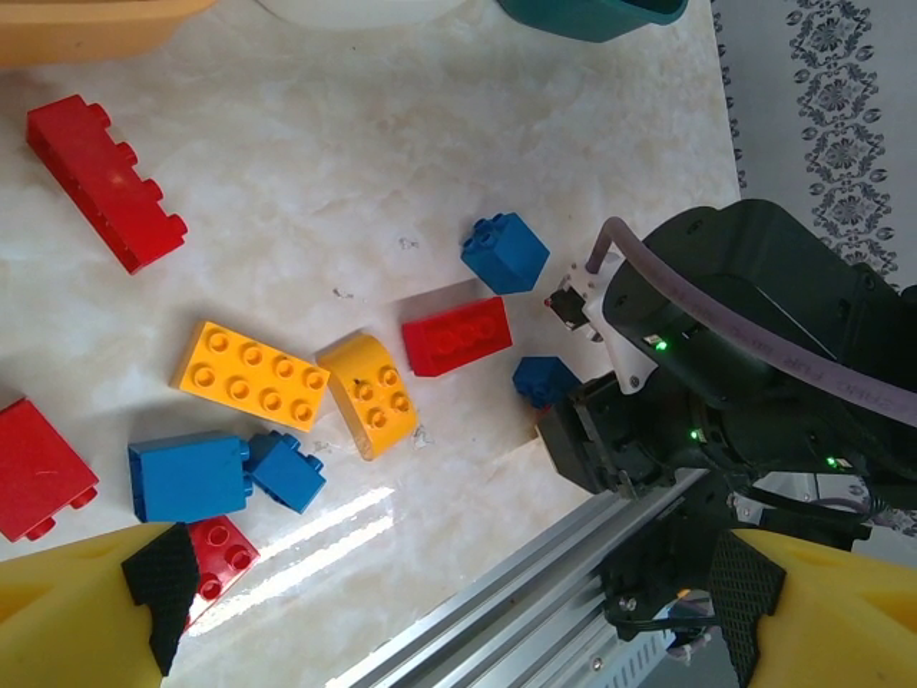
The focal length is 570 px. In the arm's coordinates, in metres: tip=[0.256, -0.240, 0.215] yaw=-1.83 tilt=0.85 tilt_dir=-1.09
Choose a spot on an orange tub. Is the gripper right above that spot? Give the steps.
Orange tub: at (43, 32)
Spot straight below the gripper: (181, 456)
Offset right in the image ≈ -0.055 m
Offset up in the image ≈ 0.142 m
Image right, in the arm's axes = (cos(yaw), sin(yaw)) = (cos(-1.83), sin(-1.83)) = (-0.256, -0.967)
Image up, in the arm's axes = (-sin(yaw), cos(yaw)) = (0.967, -0.256)
Move = offset right × image right + offset up × image up = -0.055 × (-0.256, -0.967) + 0.142 × (0.967, -0.256) = (0.151, 0.017) m
Goal = tip + move = (0.256, -0.240) + (0.151, 0.017) = (0.407, -0.223) m
Distance to move = √(0.151² + 0.017²) = 0.152 m
Lined up (within 0.02 m)? 0.152 ≥ 0.02, so no
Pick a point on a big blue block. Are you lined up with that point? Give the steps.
Big blue block: at (505, 251)
Spot straight below the gripper: (181, 456)
Offset right in the image ≈ 0.174 m
Offset up in the image ≈ 0.111 m
Image right, in the arm's axes = (cos(yaw), sin(yaw)) = (cos(-1.83), sin(-1.83)) = (-0.256, -0.967)
Image up, in the arm's axes = (-sin(yaw), cos(yaw)) = (0.967, -0.256)
Move = offset right × image right + offset up × image up = 0.174 × (-0.256, -0.967) + 0.111 × (0.967, -0.256) = (0.063, -0.197) m
Goal = tip + move = (0.256, -0.240) + (0.063, -0.197) = (0.319, -0.437) m
Distance to move = √(0.063² + (-0.197)²) = 0.207 m
Lined up (within 0.02 m)? 0.207 ≥ 0.02, so no
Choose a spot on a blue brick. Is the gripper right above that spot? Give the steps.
Blue brick: at (288, 473)
Spot straight below the gripper: (181, 456)
Offset right in the image ≈ 0.045 m
Offset up in the image ≈ -0.010 m
Image right, in the arm's axes = (cos(yaw), sin(yaw)) = (cos(-1.83), sin(-1.83)) = (-0.256, -0.967)
Image up, in the arm's axes = (-sin(yaw), cos(yaw)) = (0.967, -0.256)
Move = offset right × image right + offset up × image up = 0.045 × (-0.256, -0.967) + (-0.010) × (0.967, -0.256) = (-0.021, -0.041) m
Goal = tip + move = (0.256, -0.240) + (-0.021, -0.041) = (0.235, -0.281) m
Distance to move = √((-0.021)² + (-0.041)²) = 0.046 m
Lined up (within 0.02 m)? 0.046 ≥ 0.02, so no
